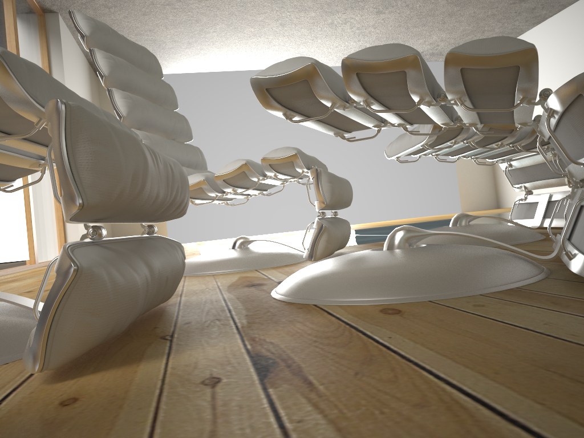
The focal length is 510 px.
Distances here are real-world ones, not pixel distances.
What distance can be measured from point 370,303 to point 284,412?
0.43 metres

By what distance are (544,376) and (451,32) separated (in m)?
7.12

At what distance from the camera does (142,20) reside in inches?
212

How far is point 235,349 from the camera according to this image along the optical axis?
23.5 inches

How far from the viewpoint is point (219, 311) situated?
89cm

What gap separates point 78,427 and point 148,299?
14.2 inches

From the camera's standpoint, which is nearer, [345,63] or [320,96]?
[345,63]

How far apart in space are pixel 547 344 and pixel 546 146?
4.48ft

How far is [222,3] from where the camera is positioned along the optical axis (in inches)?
204

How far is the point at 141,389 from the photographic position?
1.58 feet

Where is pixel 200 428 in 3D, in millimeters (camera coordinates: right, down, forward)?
(-67, 164, 369)

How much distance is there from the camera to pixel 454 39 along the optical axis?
7.10 metres

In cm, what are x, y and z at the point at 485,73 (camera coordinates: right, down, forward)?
(28, -19, 74)

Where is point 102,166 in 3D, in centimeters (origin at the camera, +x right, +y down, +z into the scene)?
(-21, -4, 56)

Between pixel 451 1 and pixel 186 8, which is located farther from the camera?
pixel 451 1

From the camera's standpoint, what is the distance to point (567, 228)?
0.77 m

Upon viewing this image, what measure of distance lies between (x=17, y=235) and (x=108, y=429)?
3729 mm

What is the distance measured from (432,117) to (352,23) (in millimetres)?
5451

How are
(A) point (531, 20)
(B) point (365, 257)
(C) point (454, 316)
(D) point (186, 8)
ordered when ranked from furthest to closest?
(A) point (531, 20) > (D) point (186, 8) > (B) point (365, 257) > (C) point (454, 316)

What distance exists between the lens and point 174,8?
5.19 meters

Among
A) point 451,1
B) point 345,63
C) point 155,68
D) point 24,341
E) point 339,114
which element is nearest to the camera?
point 24,341

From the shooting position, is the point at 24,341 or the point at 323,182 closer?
the point at 24,341

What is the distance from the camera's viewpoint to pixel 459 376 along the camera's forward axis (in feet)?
1.38
